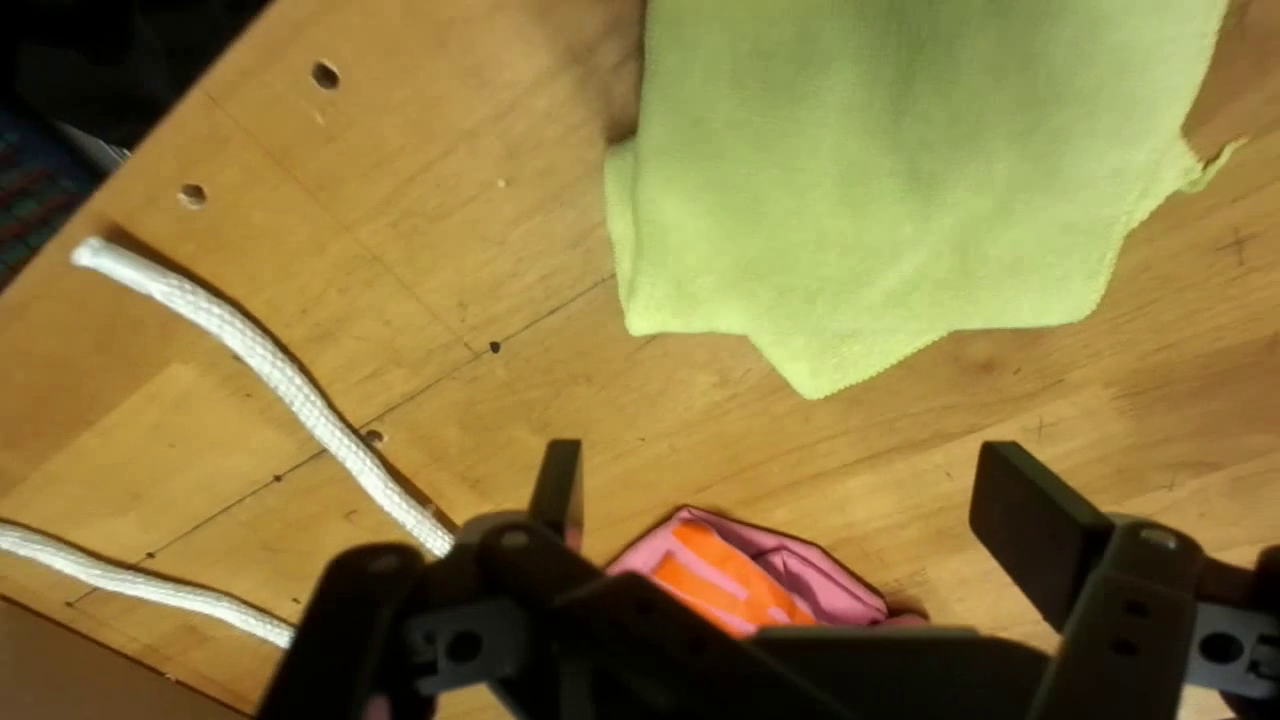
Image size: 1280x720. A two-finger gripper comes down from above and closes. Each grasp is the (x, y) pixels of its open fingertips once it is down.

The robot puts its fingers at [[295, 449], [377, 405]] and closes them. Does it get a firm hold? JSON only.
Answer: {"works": true}

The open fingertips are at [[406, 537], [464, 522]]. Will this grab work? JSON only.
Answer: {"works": false, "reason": "slips"}

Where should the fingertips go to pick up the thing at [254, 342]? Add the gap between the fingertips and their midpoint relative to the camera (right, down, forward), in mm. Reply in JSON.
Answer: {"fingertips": [[293, 449], [378, 404]], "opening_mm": 62, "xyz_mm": [-151, 31, 359]}

